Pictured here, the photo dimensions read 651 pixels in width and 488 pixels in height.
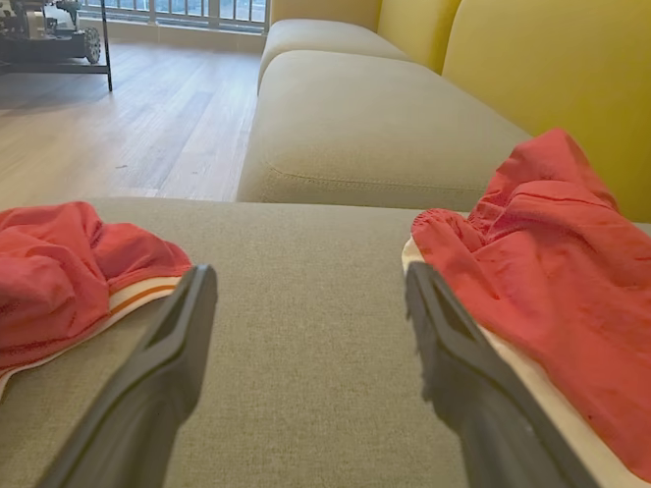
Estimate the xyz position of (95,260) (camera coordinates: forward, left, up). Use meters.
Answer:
(0.300, 0.147, -0.011)

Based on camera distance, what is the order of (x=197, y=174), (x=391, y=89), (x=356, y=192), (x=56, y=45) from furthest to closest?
(x=56, y=45), (x=197, y=174), (x=391, y=89), (x=356, y=192)

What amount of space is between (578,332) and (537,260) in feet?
0.196

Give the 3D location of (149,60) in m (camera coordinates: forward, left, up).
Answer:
(2.937, 1.101, 1.154)

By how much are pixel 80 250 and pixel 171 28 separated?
387.8 cm

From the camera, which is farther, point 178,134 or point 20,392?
point 178,134

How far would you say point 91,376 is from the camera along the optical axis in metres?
0.261

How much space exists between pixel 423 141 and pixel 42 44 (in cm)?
254.2

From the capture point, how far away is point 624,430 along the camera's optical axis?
0.251 meters

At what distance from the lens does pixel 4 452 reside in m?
0.219

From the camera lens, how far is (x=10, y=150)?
1.486m

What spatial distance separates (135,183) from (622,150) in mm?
1206

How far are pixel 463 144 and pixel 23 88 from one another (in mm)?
2149

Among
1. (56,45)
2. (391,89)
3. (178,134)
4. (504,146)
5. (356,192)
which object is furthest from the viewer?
(56,45)

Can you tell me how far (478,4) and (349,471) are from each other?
59.45 inches

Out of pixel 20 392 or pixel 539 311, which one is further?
pixel 539 311

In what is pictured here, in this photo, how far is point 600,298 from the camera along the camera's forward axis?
1.030ft

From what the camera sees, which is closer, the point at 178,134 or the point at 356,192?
the point at 356,192

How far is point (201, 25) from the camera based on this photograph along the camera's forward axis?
3.736m

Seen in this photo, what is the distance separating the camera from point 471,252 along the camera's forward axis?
1.220 feet

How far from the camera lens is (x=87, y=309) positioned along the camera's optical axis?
275mm

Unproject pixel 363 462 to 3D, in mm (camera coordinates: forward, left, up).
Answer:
(236, -19, -107)

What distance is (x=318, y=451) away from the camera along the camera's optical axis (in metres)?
0.238
